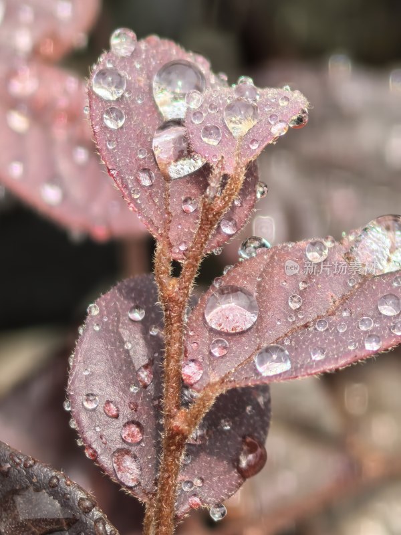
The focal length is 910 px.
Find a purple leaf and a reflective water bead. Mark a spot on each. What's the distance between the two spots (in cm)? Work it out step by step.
Purple leaf: pixel (137, 404), depth ≈ 6.4 cm
Reflective water bead: pixel (176, 87), depth ≈ 6.7 cm
Gap in the image plane ≈ 2.3 cm
Depth gap = 6.7 − 6.4 = 0.3 cm
Straight-line distance = √(gap in the image plane² + depth gap²) = √(2.3² + 0.3²) = 2.3 cm
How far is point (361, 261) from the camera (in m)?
0.064
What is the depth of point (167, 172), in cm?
6.4
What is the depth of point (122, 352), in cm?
6.4
